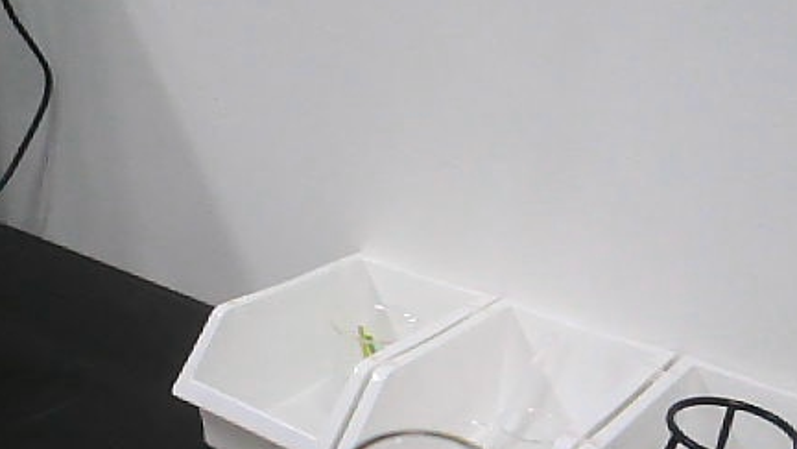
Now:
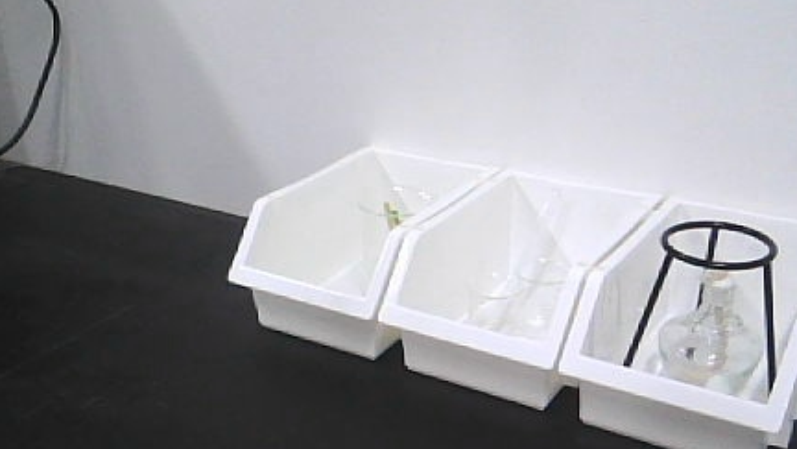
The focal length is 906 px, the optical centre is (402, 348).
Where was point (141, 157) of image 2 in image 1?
[120, 231]
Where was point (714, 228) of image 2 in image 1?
[730, 407]
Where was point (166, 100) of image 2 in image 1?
[152, 176]
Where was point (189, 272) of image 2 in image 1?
[143, 369]
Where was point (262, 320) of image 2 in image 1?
[208, 440]
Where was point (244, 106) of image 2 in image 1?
[232, 192]
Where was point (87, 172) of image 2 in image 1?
[64, 239]
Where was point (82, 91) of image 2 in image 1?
[67, 155]
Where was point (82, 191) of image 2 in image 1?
[54, 259]
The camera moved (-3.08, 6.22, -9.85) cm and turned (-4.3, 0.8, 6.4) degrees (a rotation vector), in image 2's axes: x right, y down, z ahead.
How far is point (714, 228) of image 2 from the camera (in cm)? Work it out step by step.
In image 1: (730, 407)
Lens distortion: small
With the camera's turn undone = (730, 407) rotated by (4.3, -0.8, -6.4) degrees = (716, 303)
Shift in y = 303 − 228 = 75 px
Pixels from centre = 303 − 348 = -45 px
Depth = (focal length × move down − pixels from centre × move ahead) / shift = (906 × 6.22 − (-45) × (-9.85)) / 75 = (5635.32 − 443.25) / 75 = 5192.07 / 75 = 69.2 cm
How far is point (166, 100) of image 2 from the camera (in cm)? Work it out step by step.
In image 1: (152, 176)
Lens distortion: small
With the camera's turn undone = (152, 176) rotated by (4.3, -0.8, -6.4) degrees = (112, 134)
Shift in x = 112 − 166 = -54 px
Pixels from centre = 112 − 402 = -290 px
Depth = (focal length × move right − pixels from centre × move ahead) / shift = (906 × (-3.08) − (-290) × (-9.85)) / (-54) = (-2790.48 − 2856.5) / (-54) = -5646.98 / (-54) = 104.6 cm
